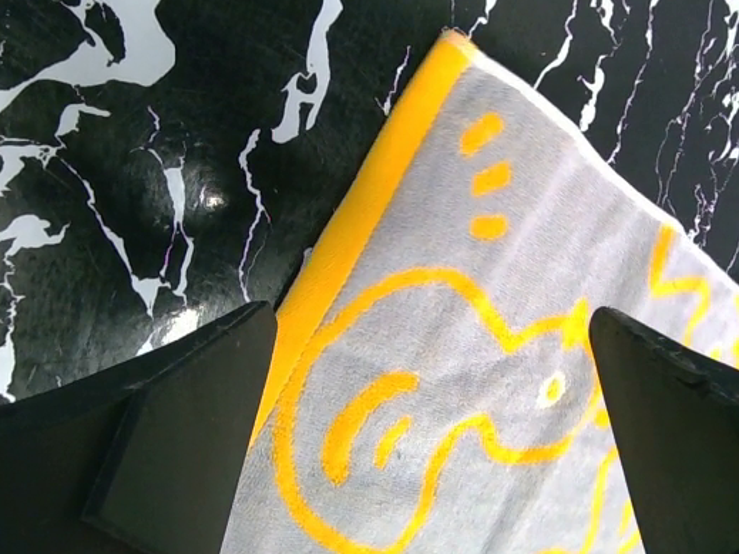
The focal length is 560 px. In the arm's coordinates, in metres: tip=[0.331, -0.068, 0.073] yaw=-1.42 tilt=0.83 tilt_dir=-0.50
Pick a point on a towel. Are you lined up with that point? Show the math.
Towel: pixel (434, 442)
Spot straight below the gripper: (337, 266)
Offset right in the image: about 0.043 m
Offset up in the image: about -0.088 m
Image right, in the arm's axes = (cos(yaw), sin(yaw)) = (cos(-1.42), sin(-1.42)) = (0.150, -0.989)
Image up, in the arm's axes = (-sin(yaw), cos(yaw)) = (0.989, 0.150)
Move = offset right * image right + offset up * image up = 0.043 * (0.150, -0.989) + (-0.088) * (0.989, 0.150) = (-0.081, -0.056) m
New position = tip + move = (0.331, -0.068) + (-0.081, -0.056) = (0.250, -0.124) m
Length of the move = sqrt((-0.081)^2 + (-0.056)^2) = 0.098 m
Lined up (within 0.02 m)? 0.098 >= 0.02, so no
